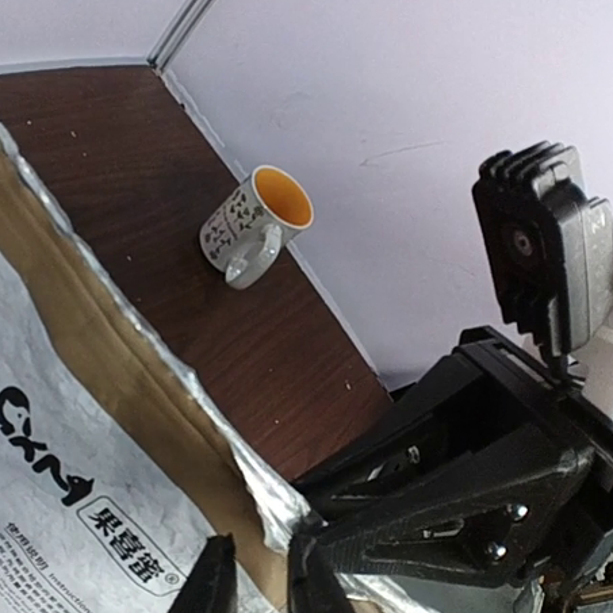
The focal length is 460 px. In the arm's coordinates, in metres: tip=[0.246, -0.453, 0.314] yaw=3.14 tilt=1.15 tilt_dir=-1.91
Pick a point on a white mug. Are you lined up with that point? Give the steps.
White mug: pixel (256, 237)
Spot straight below the gripper: (166, 564)
Gap right in the picture ≈ 0.139 m
Gap up in the picture ≈ 0.342 m
Picture right, in the arm's axes = (cos(yaw), sin(yaw)) = (cos(3.14), sin(3.14)) = (-1.000, 0.002)
Picture up, in the arm's axes = (-sin(yaw), cos(yaw)) = (-0.002, -1.000)
Move = gap right × picture right + gap up × picture up = 0.139 × (-1.000, 0.002) + 0.342 × (-0.002, -1.000) = (-0.140, -0.342) m
Goal = tip + move = (0.246, -0.453) + (-0.140, -0.342) = (0.106, -0.795) m
Distance to move = √((-0.140)² + (-0.342)²) = 0.370 m
Lined up (within 0.02 m)? 0.370 ≥ 0.02, so no
